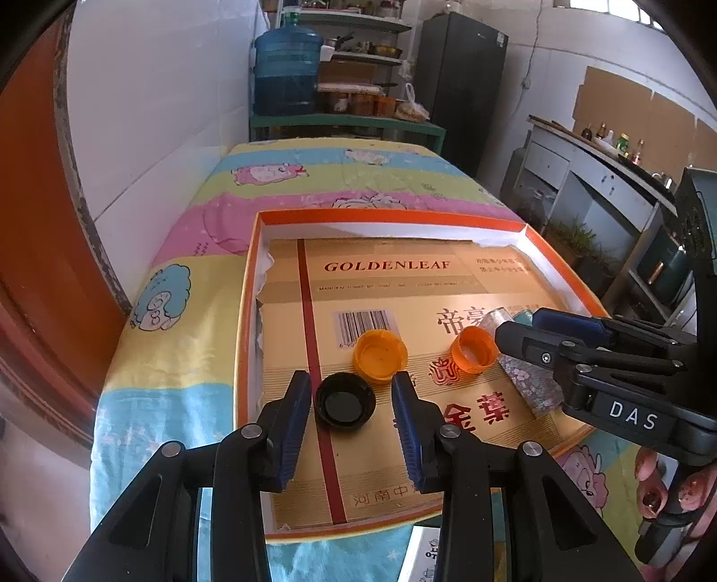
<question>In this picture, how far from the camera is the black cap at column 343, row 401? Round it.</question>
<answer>Roughly 14 cm.</answer>
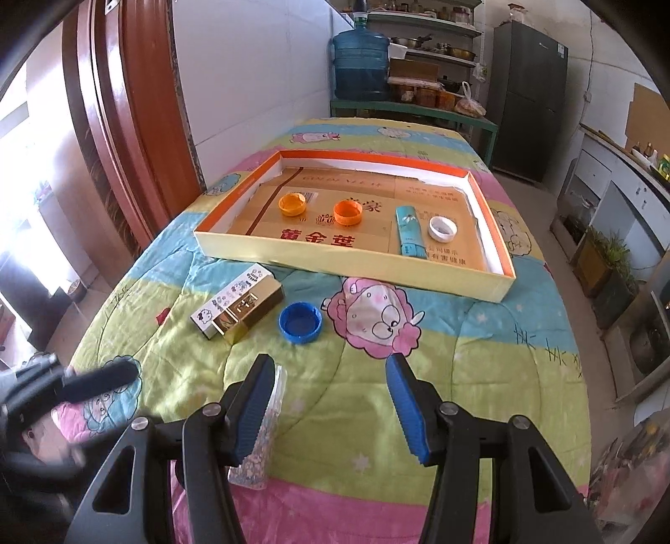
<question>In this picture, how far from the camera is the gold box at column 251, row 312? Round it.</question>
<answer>Roughly 18 cm.</answer>
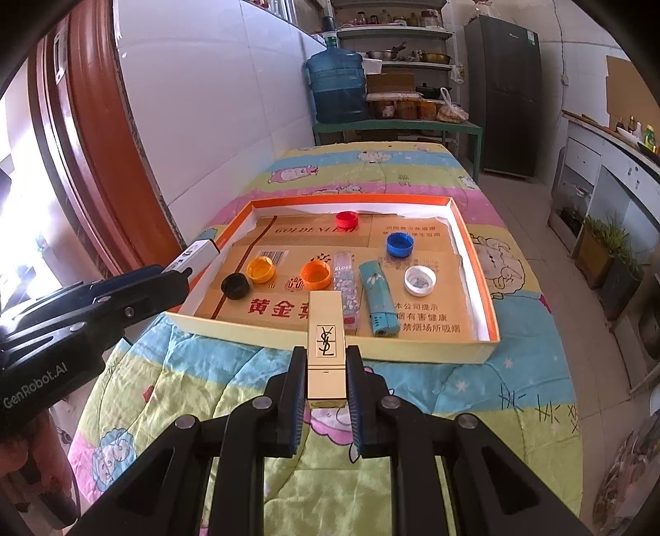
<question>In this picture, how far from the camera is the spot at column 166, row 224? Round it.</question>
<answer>Roughly 34 cm.</answer>
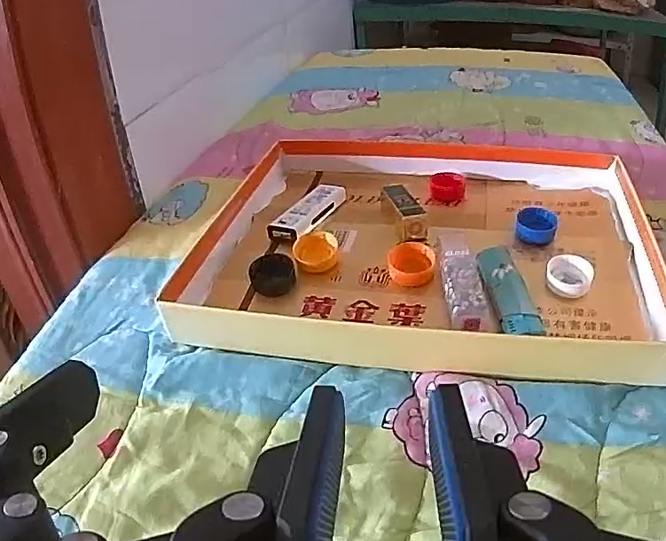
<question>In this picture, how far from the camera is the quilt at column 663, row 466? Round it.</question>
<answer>Roughly 22 cm.</answer>
